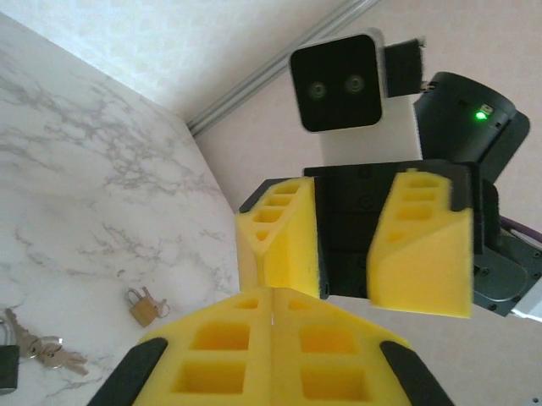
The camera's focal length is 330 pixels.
Give the range difference of the brass padlock located at (146, 306) relative to pixel (63, 353). Reply in plain English. Answer: My estimate is 97mm.
Roughly how far is pixel (83, 369) from the brass padlock located at (146, 306) in the actual scene? Reply in plain English. Answer: About 94mm apart.
Is pixel (126, 295) nearer the camera than pixel (26, 349), or is it the reverse? Reply in plain English. Answer: Pixel (26, 349) is nearer the lens.
What's the camera's distance to pixel (83, 369)? Reply in plain English. Answer: About 263mm.
